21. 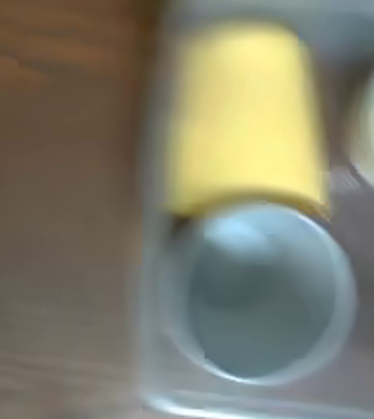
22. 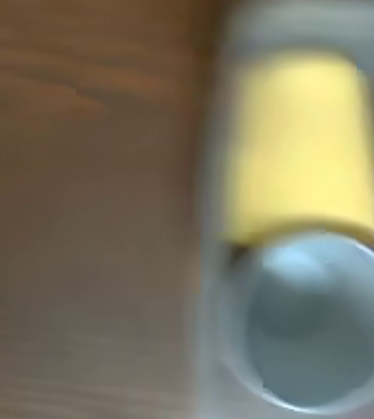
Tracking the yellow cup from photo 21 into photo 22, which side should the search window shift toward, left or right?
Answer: right
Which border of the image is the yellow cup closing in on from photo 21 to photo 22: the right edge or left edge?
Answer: right edge
